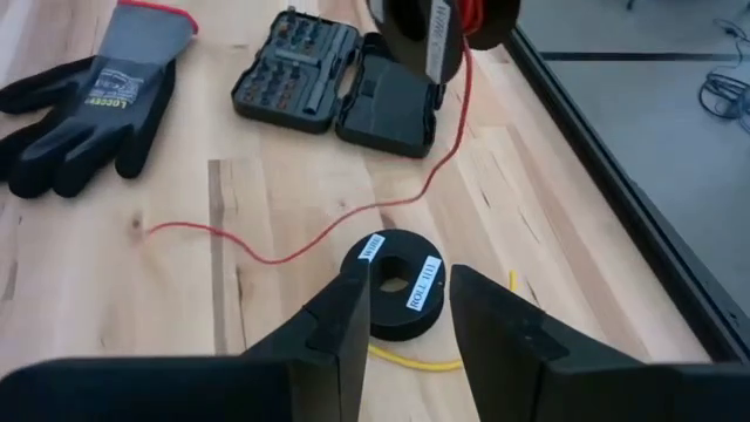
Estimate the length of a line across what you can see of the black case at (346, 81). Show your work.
True size ~ 18.5 cm
Opposite edges: (256, 59), (440, 105)
Apparent size = sqrt((440 - 256)**2 + (105 - 59)**2) = 190 px
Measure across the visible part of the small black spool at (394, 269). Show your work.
True size ~ 7.1 cm
Opposite edges: (377, 232), (422, 332)
Apparent size = sqrt((422 - 377)**2 + (332 - 232)**2) = 110 px
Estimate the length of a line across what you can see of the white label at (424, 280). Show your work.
True size ~ 3.6 cm
Opposite edges: (413, 308), (435, 258)
Apparent size = sqrt((435 - 413)**2 + (308 - 258)**2) = 55 px
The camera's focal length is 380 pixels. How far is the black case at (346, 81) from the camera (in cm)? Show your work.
Distance from the camera = focal length * true size / apparent size = 380 * 18.5 / 190 = 37.0 cm
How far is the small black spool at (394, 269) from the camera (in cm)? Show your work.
Distance from the camera = focal length * true size / apparent size = 380 * 7.1 / 110 = 24.5 cm
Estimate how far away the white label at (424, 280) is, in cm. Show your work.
Distance from the camera = focal length * true size / apparent size = 380 * 3.6 / 55 = 24.9 cm
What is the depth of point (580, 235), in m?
0.339
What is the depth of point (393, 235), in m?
0.262
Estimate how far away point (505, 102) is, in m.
0.426
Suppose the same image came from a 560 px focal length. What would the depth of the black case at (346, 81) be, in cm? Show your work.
Distance from the camera = focal length * true size / apparent size = 560 * 18.5 / 190 = 54.5 cm
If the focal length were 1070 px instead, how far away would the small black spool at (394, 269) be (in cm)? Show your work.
Distance from the camera = focal length * true size / apparent size = 1070 * 7.1 / 110 = 69.1 cm
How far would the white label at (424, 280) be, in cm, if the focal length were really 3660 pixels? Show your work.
Distance from the camera = focal length * true size / apparent size = 3660 * 3.6 / 55 = 239.6 cm
